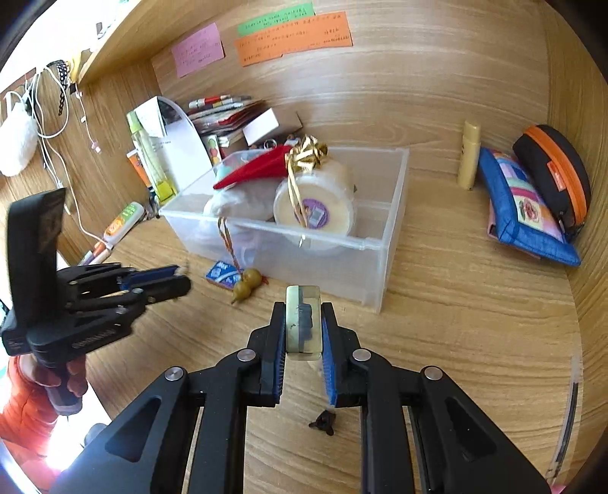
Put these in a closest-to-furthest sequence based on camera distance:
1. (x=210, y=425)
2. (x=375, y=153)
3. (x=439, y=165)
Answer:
(x=210, y=425)
(x=375, y=153)
(x=439, y=165)

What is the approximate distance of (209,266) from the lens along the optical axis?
0.879 ft

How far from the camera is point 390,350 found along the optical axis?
15.8 cm

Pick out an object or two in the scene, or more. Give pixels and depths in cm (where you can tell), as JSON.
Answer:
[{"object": "clear storage bin", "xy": [384, 235]}, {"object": "translucent resin block", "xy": [303, 322], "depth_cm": 10.2}]

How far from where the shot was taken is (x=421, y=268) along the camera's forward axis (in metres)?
0.206

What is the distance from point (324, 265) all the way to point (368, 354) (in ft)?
0.332

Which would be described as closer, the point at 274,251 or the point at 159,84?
the point at 274,251

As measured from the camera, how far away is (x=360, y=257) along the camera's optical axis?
0.147 metres

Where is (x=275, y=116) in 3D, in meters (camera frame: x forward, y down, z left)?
(0.315, -0.206, 0.039)

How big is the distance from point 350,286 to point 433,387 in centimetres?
12.4

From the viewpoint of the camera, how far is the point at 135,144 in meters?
0.333

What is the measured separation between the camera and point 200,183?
29.1cm

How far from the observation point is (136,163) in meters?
0.401

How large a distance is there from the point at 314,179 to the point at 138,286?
15.7cm

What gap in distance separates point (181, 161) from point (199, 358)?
36.1 centimetres

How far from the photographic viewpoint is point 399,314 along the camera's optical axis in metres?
0.179

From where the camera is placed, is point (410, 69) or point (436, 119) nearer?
point (410, 69)

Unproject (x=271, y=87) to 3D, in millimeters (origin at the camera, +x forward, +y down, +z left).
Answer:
(342, -291, 54)
